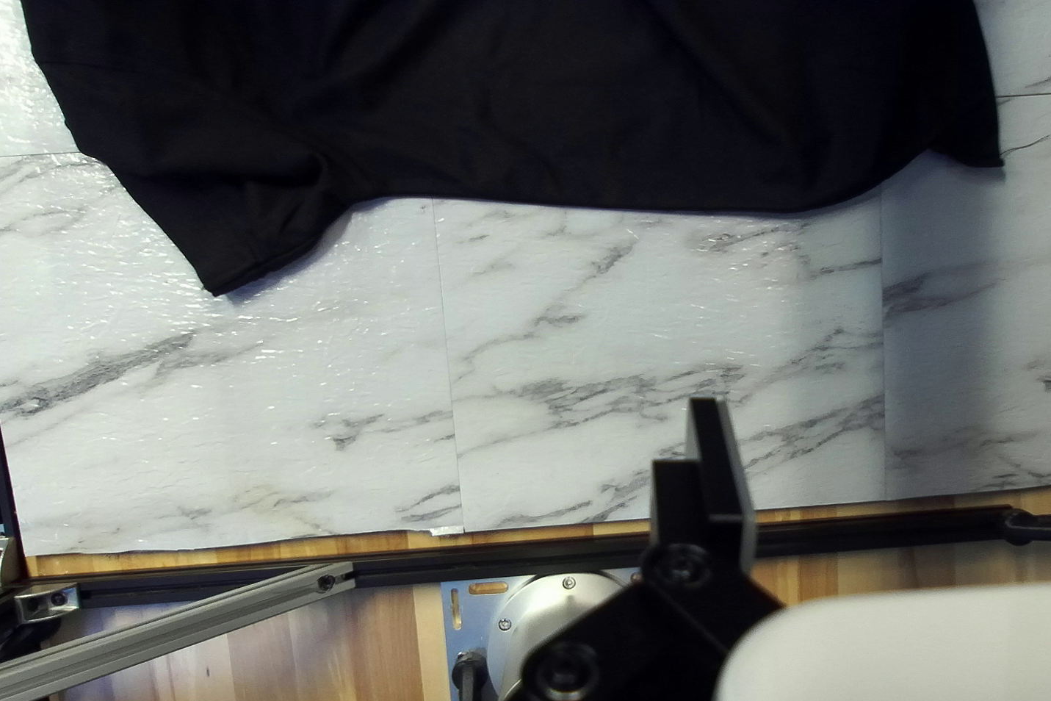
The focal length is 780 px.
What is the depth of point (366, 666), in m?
0.576
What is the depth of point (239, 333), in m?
0.530
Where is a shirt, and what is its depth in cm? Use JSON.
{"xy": [590, 103], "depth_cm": 51.8}
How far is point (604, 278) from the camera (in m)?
0.535
